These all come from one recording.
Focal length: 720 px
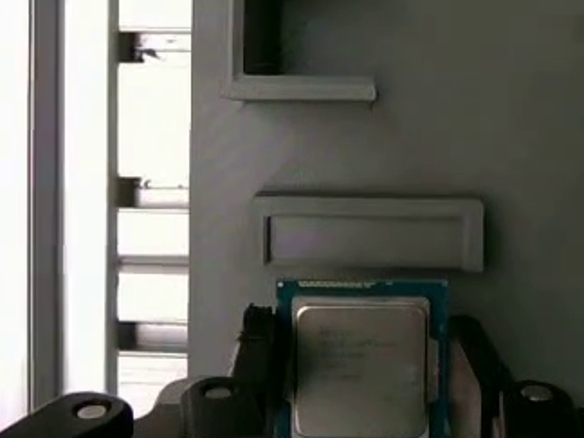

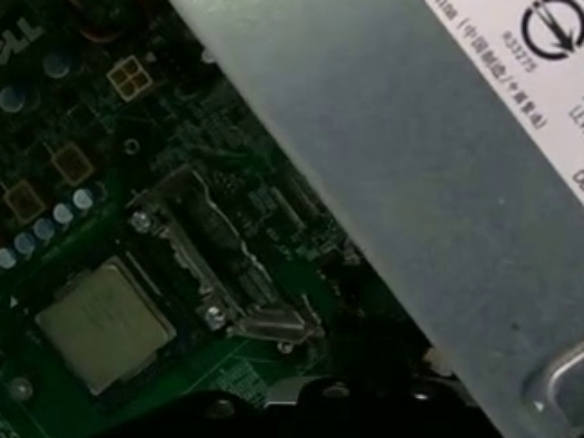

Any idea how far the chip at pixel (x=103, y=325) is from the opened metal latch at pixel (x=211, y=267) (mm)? 36 millimetres
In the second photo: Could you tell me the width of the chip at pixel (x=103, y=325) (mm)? 33 millimetres
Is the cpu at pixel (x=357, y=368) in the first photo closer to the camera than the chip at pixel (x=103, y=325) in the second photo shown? Yes
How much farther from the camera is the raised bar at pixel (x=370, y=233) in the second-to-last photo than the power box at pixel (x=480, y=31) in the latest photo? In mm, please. 113 millimetres
